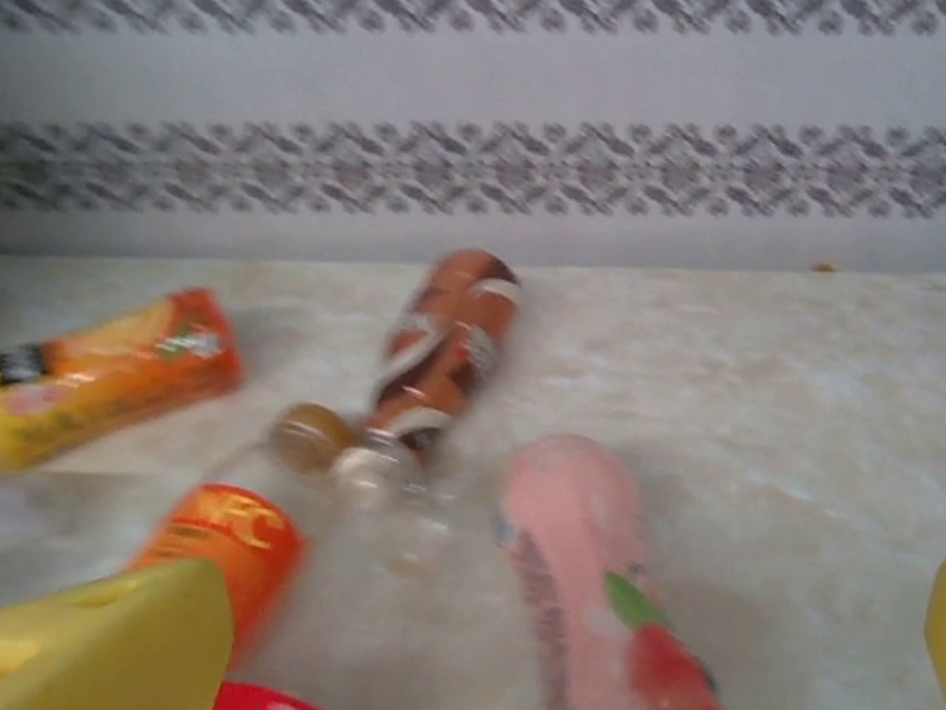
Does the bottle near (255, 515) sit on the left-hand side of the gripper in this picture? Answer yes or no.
yes
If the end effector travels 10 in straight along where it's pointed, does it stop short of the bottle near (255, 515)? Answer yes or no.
no
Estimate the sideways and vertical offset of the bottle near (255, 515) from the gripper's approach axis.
5.2 in left / 5.5 in down
